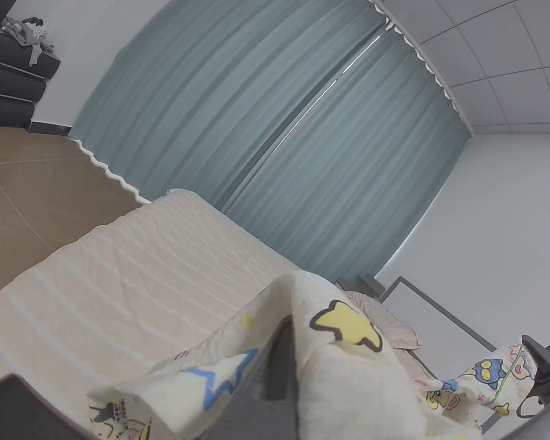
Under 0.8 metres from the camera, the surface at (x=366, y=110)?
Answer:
No.
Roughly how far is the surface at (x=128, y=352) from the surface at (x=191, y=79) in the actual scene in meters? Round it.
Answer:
Approximately 1.8 metres.
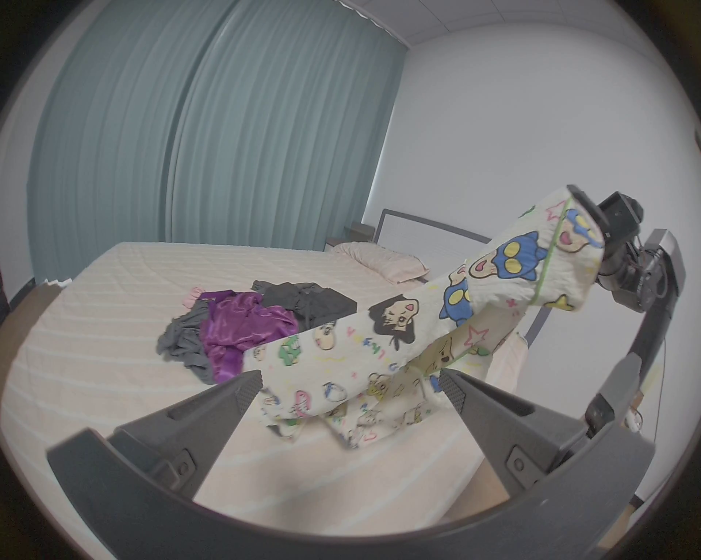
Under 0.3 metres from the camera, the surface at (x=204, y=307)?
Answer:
No.
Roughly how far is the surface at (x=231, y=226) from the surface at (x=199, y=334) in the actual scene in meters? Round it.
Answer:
Approximately 1.2 metres.
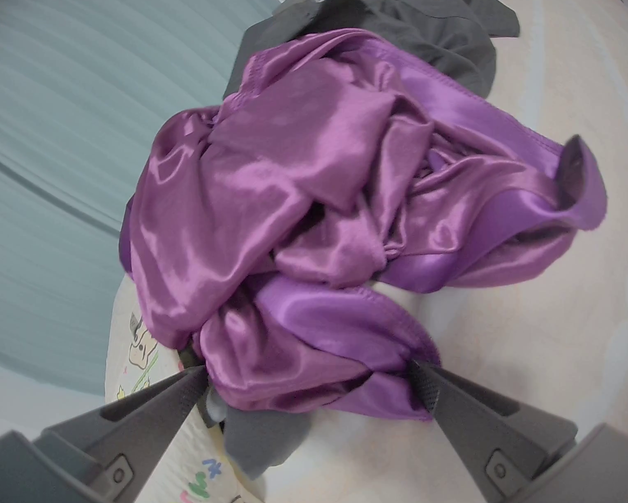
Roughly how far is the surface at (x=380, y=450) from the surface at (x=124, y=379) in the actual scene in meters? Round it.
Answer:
Approximately 0.2 metres.
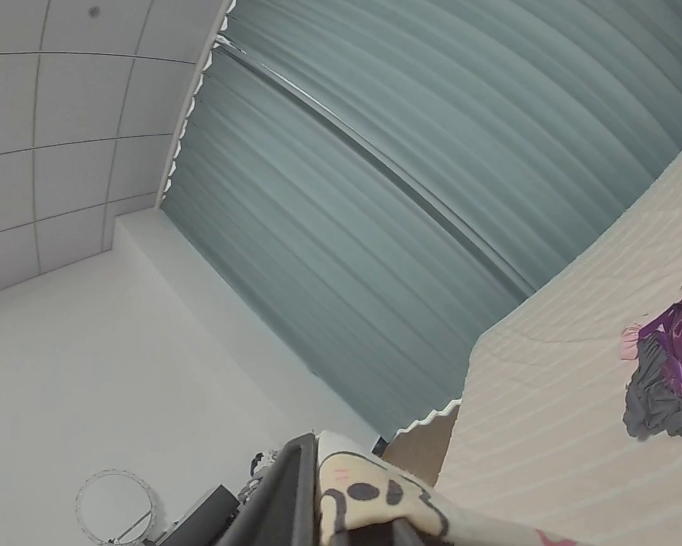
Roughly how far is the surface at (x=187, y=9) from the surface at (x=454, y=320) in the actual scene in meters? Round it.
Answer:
Approximately 2.6 metres.
